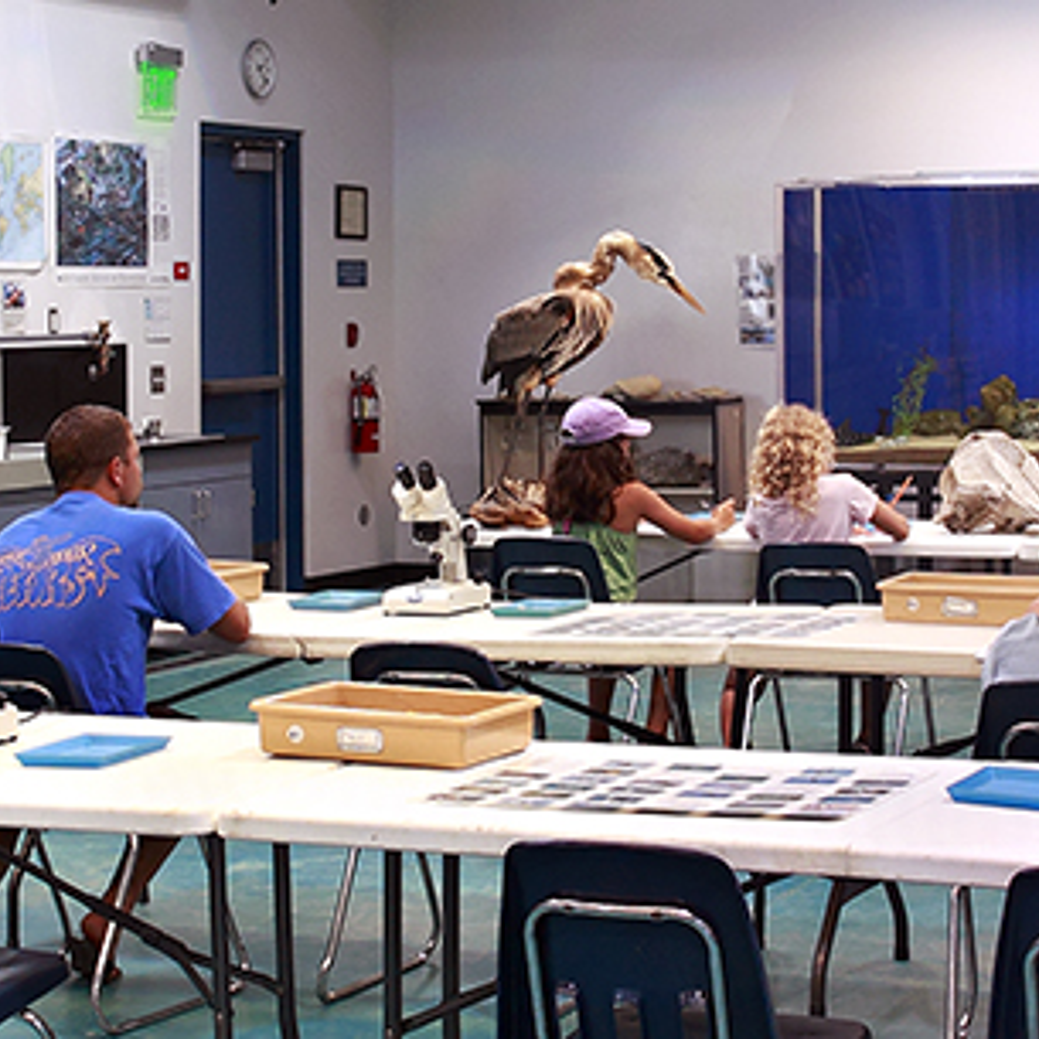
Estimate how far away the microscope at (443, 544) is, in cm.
669.1
